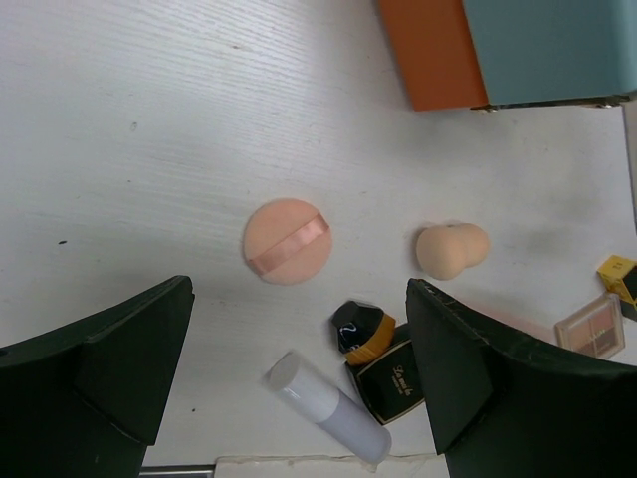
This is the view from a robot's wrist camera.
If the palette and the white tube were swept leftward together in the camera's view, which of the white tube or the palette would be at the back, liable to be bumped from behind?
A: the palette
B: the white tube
A
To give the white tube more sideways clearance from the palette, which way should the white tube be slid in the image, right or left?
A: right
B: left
B
